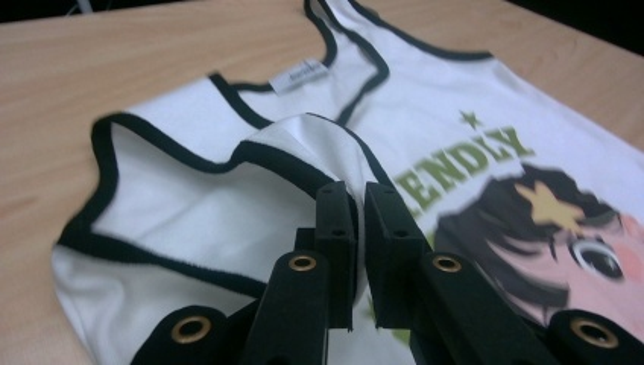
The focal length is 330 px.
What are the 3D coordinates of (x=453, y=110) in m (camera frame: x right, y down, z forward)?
(0.097, -0.054, 0.242)

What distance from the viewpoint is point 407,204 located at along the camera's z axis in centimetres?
17.3

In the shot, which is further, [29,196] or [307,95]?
[307,95]

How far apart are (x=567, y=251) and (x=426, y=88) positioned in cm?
14.8

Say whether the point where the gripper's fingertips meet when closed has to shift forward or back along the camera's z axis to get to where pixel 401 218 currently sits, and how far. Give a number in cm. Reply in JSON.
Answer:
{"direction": "back", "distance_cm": 3.3}

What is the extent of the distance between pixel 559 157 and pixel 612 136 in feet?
0.20

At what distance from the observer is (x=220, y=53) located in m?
0.26

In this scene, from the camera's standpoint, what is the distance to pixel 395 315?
0.249 ft

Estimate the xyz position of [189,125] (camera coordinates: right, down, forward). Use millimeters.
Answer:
(-79, -34, 196)

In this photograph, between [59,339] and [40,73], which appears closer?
[59,339]

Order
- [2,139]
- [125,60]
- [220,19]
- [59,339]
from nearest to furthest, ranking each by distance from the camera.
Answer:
[59,339], [2,139], [125,60], [220,19]

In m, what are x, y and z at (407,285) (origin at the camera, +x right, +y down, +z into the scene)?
(0.019, 0.023, 0.073)

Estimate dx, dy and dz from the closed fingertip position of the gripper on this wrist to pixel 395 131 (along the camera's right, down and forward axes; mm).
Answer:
(38, -41, 99)

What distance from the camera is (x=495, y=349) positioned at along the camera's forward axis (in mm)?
46

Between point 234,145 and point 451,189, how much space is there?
0.413ft

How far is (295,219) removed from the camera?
146 millimetres

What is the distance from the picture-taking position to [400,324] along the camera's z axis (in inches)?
2.99

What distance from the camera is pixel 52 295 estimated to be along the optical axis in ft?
0.41

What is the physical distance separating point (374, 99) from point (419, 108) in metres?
0.03

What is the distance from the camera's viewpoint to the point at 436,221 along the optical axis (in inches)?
6.61

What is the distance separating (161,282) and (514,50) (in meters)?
0.39

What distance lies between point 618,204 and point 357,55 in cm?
20.9

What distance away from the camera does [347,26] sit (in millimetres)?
313

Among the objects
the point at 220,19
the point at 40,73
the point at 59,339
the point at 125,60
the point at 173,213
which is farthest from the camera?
the point at 220,19

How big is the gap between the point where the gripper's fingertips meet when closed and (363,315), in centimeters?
4.2

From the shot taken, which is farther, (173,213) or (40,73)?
(40,73)

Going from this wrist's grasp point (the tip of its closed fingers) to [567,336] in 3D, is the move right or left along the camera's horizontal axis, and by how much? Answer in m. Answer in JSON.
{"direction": "right", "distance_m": 0.029}
